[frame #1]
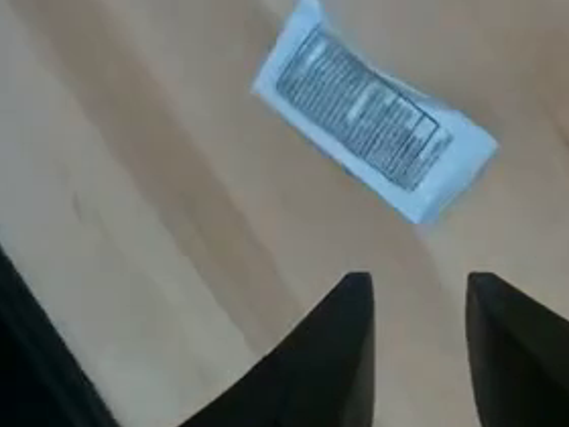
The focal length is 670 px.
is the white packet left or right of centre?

right

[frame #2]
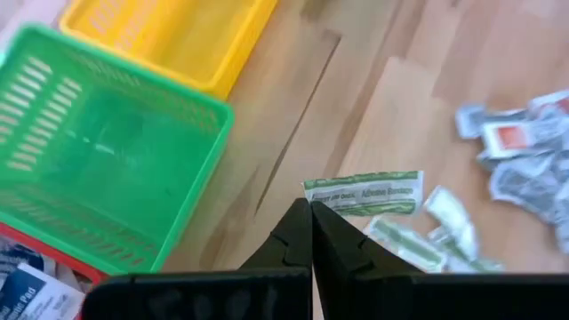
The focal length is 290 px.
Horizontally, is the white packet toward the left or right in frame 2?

right

